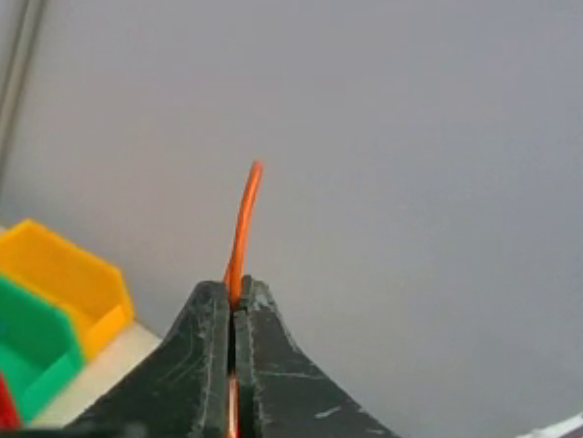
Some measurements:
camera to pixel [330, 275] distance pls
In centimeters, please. approx. 95.0 centimeters
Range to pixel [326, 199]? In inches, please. approx. 36.3 inches
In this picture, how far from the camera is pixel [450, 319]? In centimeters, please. approx. 90.3 centimeters
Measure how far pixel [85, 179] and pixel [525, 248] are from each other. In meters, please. approx. 0.590 meters
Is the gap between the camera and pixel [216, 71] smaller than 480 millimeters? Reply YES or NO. NO
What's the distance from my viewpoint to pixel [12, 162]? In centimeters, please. approx. 111.3 centimeters
